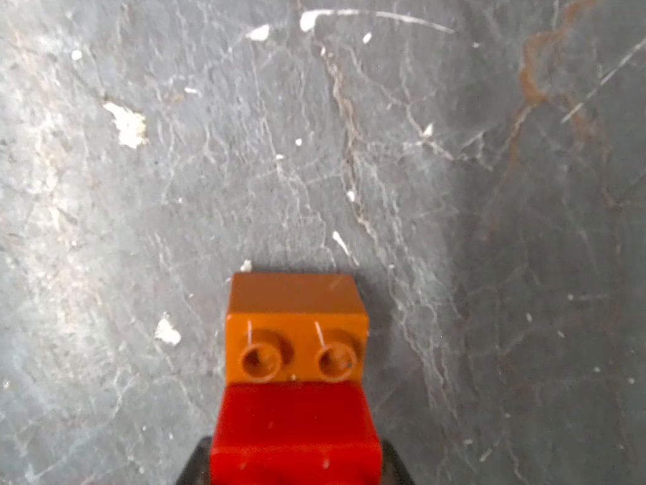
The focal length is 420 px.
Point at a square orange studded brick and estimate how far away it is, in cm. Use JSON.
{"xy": [297, 321], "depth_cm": 9.0}
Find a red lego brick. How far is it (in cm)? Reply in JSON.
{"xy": [297, 450], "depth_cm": 7.6}
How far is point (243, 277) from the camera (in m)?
0.108
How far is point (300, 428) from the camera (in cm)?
8.0
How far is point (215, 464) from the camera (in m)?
0.076
